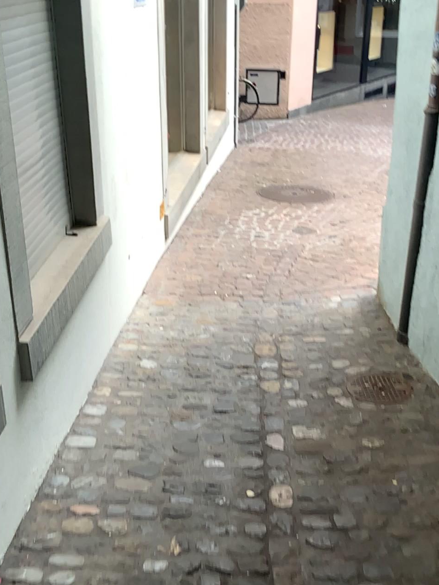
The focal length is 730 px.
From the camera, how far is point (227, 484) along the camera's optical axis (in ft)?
8.26

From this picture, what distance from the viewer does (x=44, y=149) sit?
8.96 ft

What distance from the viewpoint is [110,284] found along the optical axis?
11.0ft

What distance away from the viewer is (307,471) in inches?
102

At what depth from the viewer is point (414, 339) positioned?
137 inches

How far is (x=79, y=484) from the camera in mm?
2470

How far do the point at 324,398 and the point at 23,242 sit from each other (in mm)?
1465

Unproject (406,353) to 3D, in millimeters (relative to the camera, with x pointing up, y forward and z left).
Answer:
(-293, 3493, -900)

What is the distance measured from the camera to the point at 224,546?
7.28ft

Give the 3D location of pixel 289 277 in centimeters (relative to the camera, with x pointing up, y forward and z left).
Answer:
(9, 456, -44)

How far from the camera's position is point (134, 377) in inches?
128

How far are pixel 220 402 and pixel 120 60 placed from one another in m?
1.54

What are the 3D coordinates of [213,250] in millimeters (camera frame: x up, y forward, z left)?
(290, 4996, 38)

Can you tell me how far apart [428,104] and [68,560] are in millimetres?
2378

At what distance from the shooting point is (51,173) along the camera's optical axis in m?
2.82

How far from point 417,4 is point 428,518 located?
207 centimetres

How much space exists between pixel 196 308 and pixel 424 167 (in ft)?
4.82
